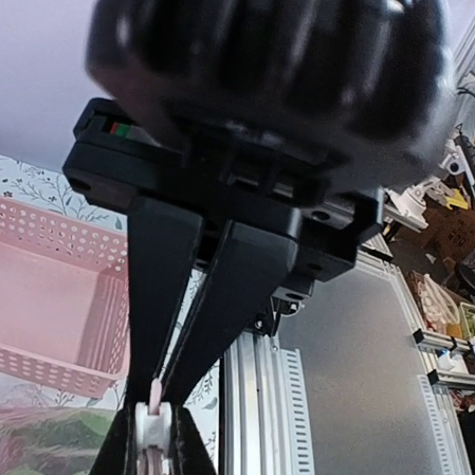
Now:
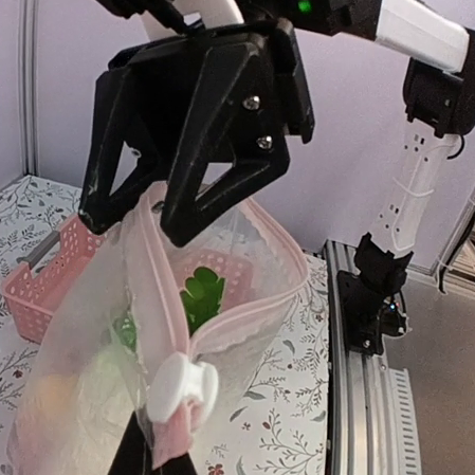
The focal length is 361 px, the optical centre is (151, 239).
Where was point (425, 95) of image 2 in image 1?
moved
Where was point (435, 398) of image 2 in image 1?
[326, 378]
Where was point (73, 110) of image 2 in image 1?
out of view
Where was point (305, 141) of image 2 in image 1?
moved
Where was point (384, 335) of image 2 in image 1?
[276, 313]
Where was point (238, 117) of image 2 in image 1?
moved
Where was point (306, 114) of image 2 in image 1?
moved
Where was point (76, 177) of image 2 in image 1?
out of view
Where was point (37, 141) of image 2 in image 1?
out of view
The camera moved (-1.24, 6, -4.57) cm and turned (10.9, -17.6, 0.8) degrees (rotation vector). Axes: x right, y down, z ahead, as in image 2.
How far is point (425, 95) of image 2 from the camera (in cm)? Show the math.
Match in image 1: it moved, so can't triangulate
Estimated depth ≈ 32.0 cm
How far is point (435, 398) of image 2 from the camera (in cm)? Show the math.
Match in image 1: (326, 378)
Lens distortion: too large to triangulate
Estimated depth ≈ 39.4 cm
